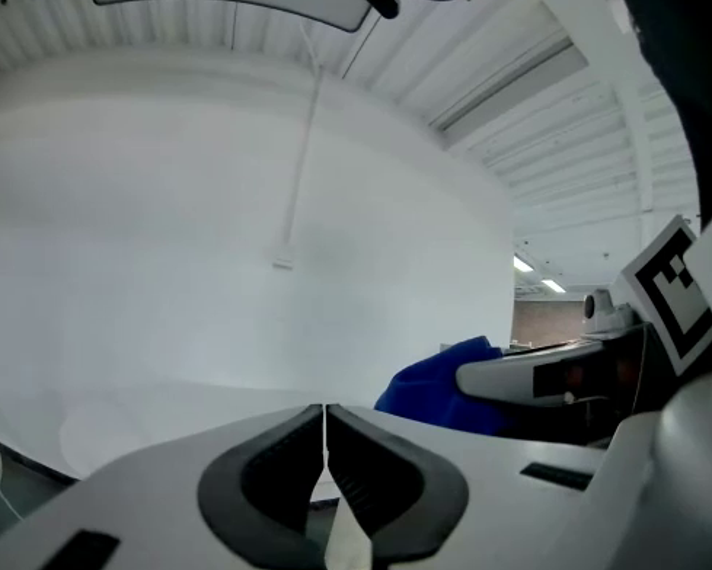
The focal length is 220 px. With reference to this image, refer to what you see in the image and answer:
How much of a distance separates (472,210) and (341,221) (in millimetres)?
1055

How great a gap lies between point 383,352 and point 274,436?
103.9 centimetres

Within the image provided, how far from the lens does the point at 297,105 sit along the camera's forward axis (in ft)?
3.025

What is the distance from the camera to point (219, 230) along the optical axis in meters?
0.742

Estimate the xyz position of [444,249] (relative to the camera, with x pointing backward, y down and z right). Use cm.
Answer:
(-130.6, -21.6, 53.7)

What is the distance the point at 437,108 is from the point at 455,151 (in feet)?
1.045

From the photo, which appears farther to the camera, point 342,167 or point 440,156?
point 440,156

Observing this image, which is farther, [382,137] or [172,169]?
[382,137]

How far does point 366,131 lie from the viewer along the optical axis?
3.611 ft

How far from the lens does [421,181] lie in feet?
4.137

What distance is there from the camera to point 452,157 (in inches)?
56.58

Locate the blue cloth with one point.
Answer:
[440, 386]

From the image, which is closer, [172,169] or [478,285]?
[172,169]

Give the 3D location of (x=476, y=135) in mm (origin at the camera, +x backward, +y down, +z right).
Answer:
(-1212, -950, 795)

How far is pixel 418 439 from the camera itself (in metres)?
0.072

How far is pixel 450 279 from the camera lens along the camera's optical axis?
131.5 cm

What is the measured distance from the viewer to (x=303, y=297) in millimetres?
891

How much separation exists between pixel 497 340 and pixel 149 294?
2108mm
